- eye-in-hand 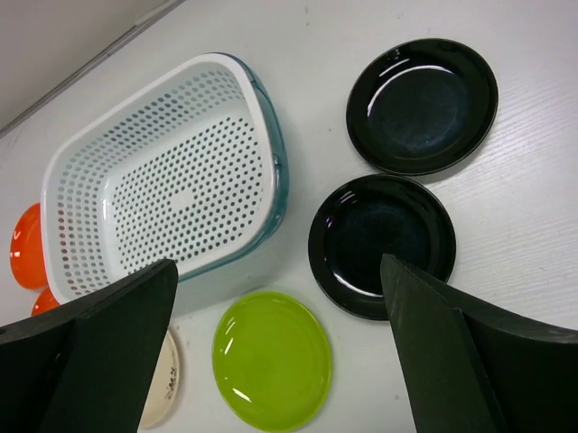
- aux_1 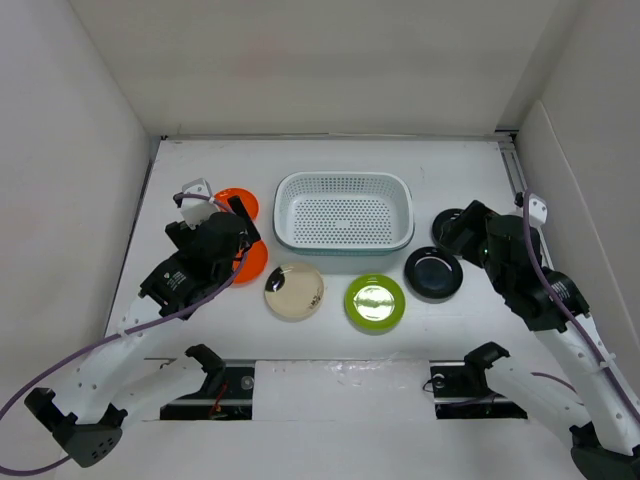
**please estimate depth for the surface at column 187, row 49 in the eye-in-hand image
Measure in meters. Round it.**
0.55 m

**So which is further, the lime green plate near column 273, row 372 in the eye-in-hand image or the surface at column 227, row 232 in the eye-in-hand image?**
The surface at column 227, row 232 in the eye-in-hand image

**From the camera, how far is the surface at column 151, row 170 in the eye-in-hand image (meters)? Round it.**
0.53 m

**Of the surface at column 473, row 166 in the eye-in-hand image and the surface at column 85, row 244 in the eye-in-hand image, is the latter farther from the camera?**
Yes

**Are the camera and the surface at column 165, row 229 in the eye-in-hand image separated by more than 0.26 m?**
Yes

